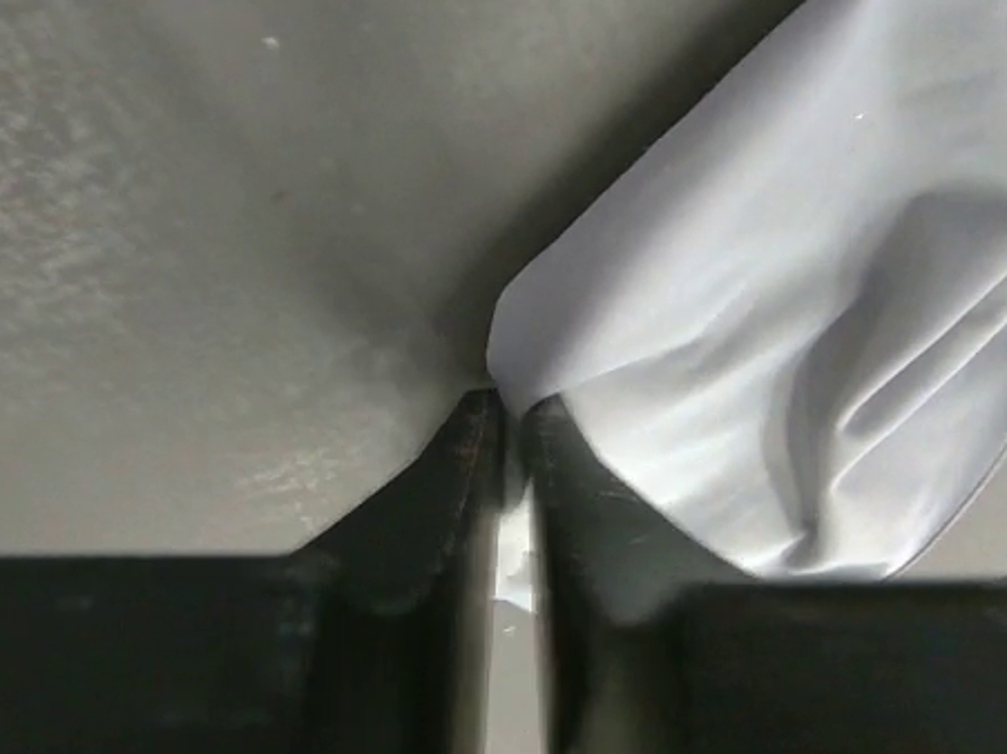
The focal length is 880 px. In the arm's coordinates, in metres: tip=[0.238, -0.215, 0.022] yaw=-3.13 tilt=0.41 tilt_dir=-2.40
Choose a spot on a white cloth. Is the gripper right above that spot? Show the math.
White cloth: at (903, 237)
Where the gripper would land: (510, 412)
Gap right in the picture ≈ 0.077 m
Gap up in the picture ≈ 0.018 m
Picture right, in the arm's axes = (cos(yaw), sin(yaw)) = (cos(-3.13), sin(-3.13)) = (-1.000, -0.012)
Picture up, in the arm's axes = (-sin(yaw), cos(yaw)) = (0.012, -1.000)
Move = gap right × picture right + gap up × picture up = 0.077 × (-1.000, -0.012) + 0.018 × (0.012, -1.000) = (-0.077, -0.019) m
New position = tip + move = (0.238, -0.215) + (-0.077, -0.019) = (0.161, -0.234) m
Distance to move = √((-0.077)² + (-0.019)²) = 0.079 m
Lined up (within 0.02 m)? 0.079 ≥ 0.02, so no
